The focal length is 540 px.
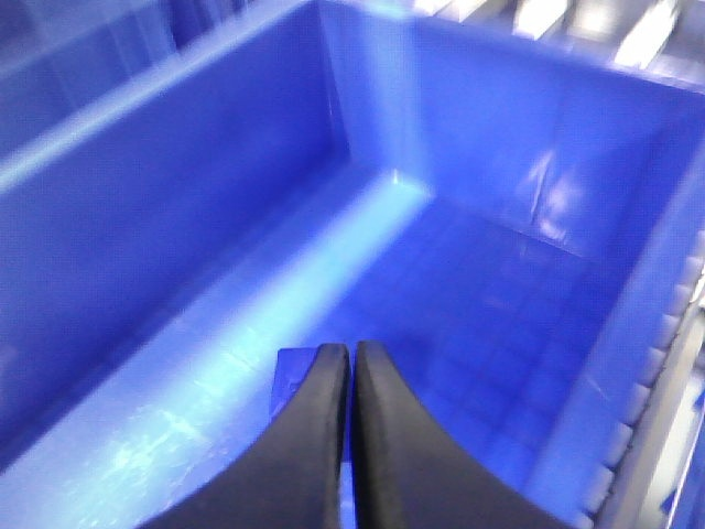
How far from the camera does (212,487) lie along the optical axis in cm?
6.6

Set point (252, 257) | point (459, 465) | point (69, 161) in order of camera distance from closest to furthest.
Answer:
1. point (459, 465)
2. point (69, 161)
3. point (252, 257)

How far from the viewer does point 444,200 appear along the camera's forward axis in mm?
518

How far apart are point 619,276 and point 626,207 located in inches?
2.44

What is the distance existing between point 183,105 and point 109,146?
0.203 feet

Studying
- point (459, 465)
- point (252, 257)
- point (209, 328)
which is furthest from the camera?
point (252, 257)

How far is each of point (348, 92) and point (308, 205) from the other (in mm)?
117

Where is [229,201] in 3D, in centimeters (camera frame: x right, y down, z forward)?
(-10.6, -4.0, 47.1)

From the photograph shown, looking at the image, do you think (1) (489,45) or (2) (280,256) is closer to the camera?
(1) (489,45)

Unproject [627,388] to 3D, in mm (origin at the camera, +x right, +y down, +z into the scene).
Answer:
(112, 58, 224)

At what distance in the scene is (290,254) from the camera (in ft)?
1.642

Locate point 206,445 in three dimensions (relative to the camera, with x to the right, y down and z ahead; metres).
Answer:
(-0.100, 0.136, 0.377)

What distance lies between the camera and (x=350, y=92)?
50.5cm

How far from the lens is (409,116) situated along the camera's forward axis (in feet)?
1.578

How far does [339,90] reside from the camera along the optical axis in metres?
0.511

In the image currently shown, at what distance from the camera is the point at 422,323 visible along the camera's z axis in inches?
17.41

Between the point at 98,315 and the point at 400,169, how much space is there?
293 mm

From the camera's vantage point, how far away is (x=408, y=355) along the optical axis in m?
0.421

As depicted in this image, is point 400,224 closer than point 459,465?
No

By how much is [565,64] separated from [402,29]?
0.130m

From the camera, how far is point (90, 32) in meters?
0.478

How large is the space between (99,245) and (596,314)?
0.376 meters

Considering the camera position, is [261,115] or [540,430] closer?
[540,430]
